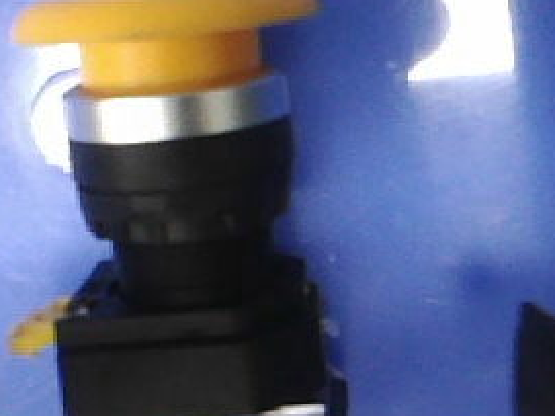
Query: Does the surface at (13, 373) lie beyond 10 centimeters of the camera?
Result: yep
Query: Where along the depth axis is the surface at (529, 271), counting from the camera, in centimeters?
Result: 14.5 centimeters, roughly.
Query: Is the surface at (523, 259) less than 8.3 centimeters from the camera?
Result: nope
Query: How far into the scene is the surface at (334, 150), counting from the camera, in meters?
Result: Maybe 0.145 meters.
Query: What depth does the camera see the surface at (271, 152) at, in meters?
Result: Approximately 0.126 meters.
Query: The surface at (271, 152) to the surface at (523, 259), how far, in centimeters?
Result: They're about 4.2 centimeters apart.
